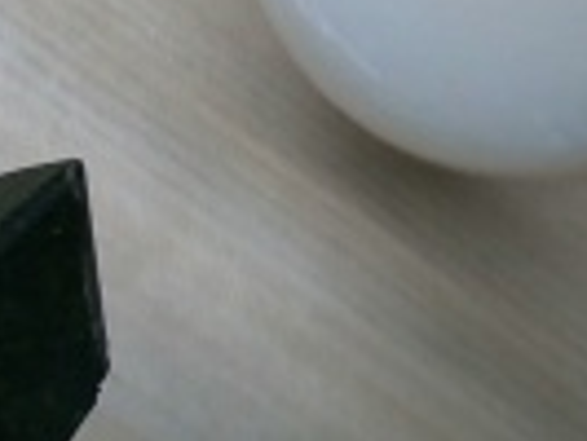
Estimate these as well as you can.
Query: Using depth, how far is the point at (130, 381) from the point at (514, 249)?
Result: about 6 cm
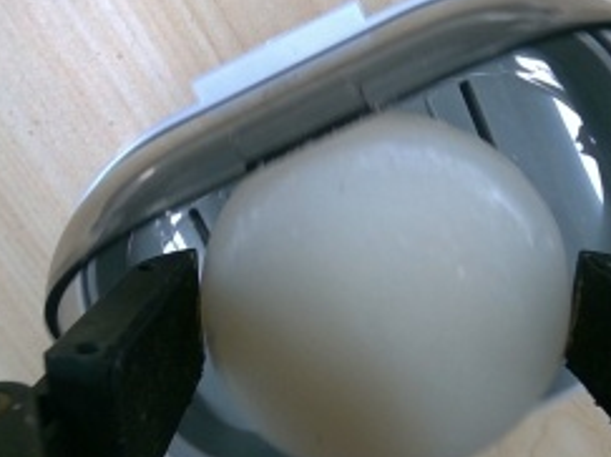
Query: Using depth, how far is the point at (318, 59) from the point at (106, 1)?
Result: about 6 cm
